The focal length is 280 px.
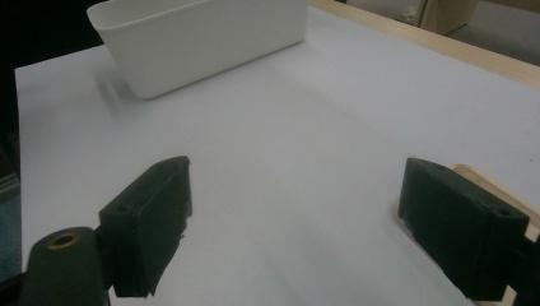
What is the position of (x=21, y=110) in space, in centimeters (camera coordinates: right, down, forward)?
(-31.4, -5.4, 34.7)

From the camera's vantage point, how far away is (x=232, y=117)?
12.15 inches

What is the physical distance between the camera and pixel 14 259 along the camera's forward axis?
25.3cm

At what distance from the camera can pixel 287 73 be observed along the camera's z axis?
0.363 m

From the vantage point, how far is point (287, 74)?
361 millimetres

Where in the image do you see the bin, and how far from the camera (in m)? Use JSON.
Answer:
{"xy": [190, 38], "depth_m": 0.322}

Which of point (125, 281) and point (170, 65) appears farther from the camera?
point (170, 65)

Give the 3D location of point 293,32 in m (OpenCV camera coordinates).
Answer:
(0.034, -0.172, 0.396)

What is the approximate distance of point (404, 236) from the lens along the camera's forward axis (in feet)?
0.659

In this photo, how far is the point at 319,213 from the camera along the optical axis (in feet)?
0.720

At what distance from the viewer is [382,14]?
6.871 ft

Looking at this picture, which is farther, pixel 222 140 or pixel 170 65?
pixel 170 65

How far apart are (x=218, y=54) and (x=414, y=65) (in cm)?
25.3

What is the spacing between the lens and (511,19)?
6.145ft

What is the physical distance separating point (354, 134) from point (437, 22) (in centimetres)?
189.4

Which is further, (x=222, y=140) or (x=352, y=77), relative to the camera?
(x=352, y=77)

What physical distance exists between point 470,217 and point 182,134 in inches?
10.64

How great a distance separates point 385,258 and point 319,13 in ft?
1.441
